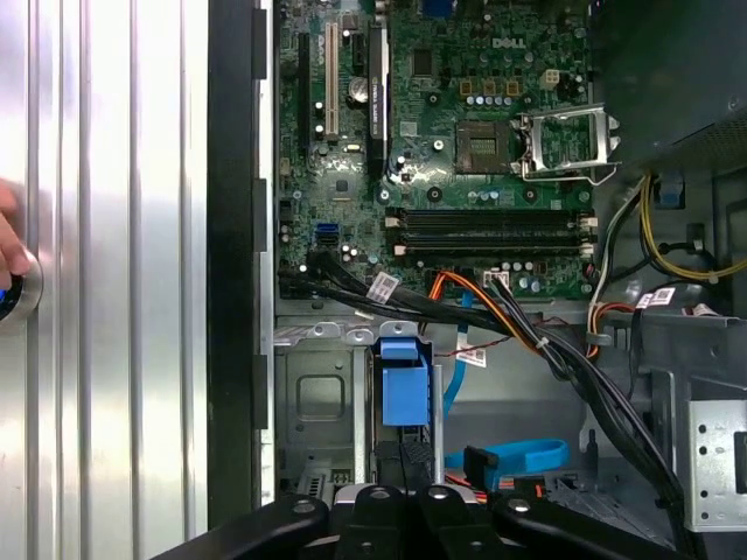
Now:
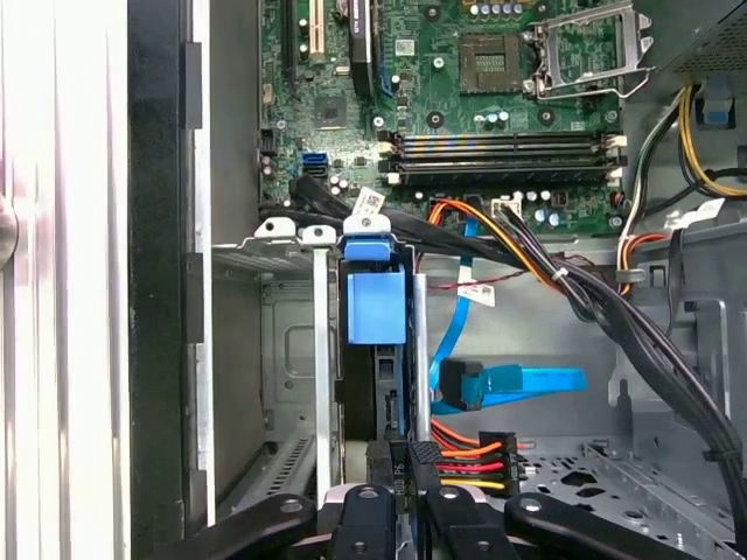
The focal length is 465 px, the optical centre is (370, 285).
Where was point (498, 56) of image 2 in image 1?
[490, 140]
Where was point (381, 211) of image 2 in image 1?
[394, 290]
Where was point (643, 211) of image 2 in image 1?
[610, 280]
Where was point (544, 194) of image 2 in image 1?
[527, 265]
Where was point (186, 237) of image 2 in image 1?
[253, 343]
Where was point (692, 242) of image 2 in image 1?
[650, 321]
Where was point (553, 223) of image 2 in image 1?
[535, 289]
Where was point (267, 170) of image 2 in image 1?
[285, 238]
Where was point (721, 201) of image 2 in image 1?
[672, 290]
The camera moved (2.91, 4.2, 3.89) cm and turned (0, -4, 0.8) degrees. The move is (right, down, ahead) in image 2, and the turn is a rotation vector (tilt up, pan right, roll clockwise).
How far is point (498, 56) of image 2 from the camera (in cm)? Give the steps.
Match in image 1: (490, 140)
Lens distortion: small
Corrected for the turn = (490, 140) rotated by (0, 4, -0.8) degrees = (523, 135)
Parallax in y = 135 - 56 = 79 px
Pixels from centre = 135 - 285 = -150 px
Depth = (focal length * move down - pixels from centre * move ahead) / parallax = (465 * 4.2 - (-150) * 3.89) / 79 = (1953 - (-583.5)) / 79 = 2536.5 / 79 = 32.1 cm
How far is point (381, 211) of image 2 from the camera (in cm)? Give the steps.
Match in image 1: (394, 290)
Lens distortion: small
Corrected for the turn = (394, 290) rotated by (0, 4, -0.8) degrees = (427, 289)
Parallax in y = 289 - 211 = 78 px
Pixels from centre = 289 - 285 = 4 px
Depth = (focal length * move down - pixels from centre * move ahead) / parallax = (465 * 4.2 - 4 * 3.89) / 78 = (1953 - 15.56) / 78 = 1937.44 / 78 = 24.8 cm
